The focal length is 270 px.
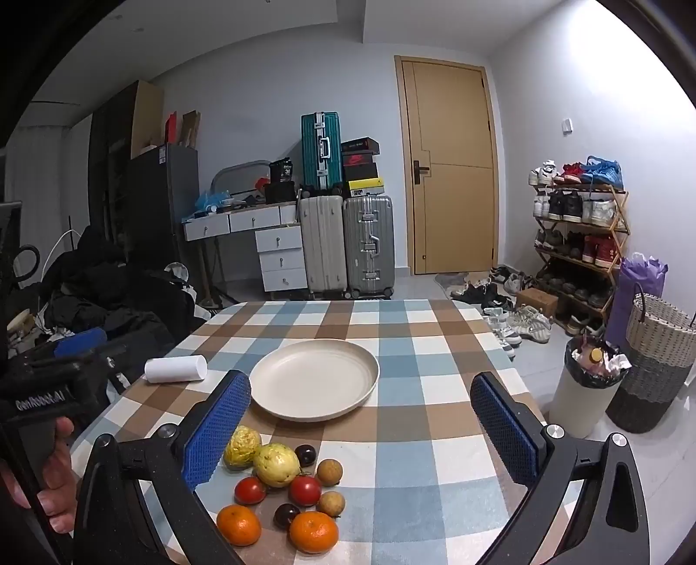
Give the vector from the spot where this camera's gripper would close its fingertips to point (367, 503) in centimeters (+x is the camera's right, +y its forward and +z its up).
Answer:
(0.6, 7.7, -16.0)

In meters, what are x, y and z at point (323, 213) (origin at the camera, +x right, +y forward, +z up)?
(-0.255, 1.776, 0.610)

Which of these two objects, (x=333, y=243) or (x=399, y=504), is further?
(x=333, y=243)

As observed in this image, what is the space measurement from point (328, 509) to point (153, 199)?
2437 millimetres

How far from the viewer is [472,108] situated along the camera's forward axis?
1872 mm

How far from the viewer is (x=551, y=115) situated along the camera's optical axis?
1.207 m

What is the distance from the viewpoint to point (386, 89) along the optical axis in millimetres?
1829

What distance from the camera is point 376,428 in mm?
305

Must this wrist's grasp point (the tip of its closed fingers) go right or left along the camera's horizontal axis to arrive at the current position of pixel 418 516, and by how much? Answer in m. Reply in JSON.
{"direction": "right", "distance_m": 0.053}

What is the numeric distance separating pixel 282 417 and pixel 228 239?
235.0 centimetres

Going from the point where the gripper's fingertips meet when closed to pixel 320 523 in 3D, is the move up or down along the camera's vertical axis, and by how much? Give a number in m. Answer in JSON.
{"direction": "down", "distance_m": 0.146}

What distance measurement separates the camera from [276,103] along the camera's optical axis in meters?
1.841

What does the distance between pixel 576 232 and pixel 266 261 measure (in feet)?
7.002

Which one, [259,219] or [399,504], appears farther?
[259,219]

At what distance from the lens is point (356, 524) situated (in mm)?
183

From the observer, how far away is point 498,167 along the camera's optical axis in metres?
2.064

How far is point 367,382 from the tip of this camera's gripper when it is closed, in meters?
0.268

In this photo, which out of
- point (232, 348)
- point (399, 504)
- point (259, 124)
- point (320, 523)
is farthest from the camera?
point (259, 124)

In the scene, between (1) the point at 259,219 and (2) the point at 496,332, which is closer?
(2) the point at 496,332

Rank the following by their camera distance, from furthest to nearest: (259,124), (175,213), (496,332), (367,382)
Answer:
(259,124)
(175,213)
(496,332)
(367,382)

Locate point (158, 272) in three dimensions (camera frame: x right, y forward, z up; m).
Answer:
(-0.856, 0.888, 0.122)

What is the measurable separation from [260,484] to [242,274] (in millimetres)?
2422

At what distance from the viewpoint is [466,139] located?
1998 millimetres

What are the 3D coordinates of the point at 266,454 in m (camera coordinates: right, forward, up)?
(-0.092, 0.217, -0.149)

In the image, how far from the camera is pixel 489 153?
2033mm

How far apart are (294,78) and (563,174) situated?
2.305 meters

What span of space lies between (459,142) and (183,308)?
244.8cm
